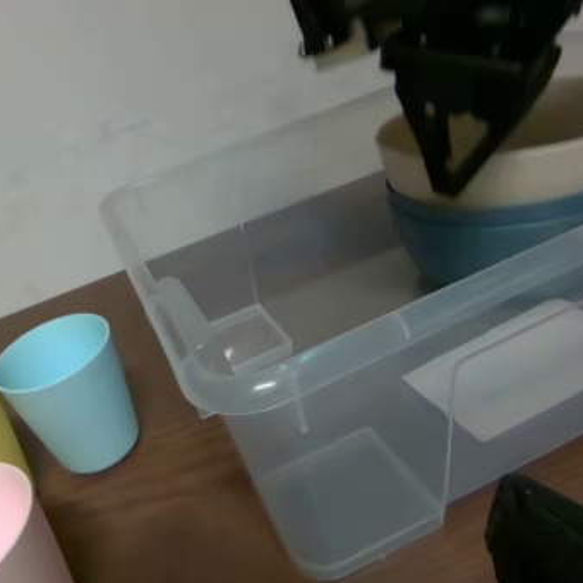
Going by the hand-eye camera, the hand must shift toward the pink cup down.
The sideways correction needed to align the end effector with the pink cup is 0.077 m to the left.
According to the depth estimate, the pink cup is 0.219 m from the camera.
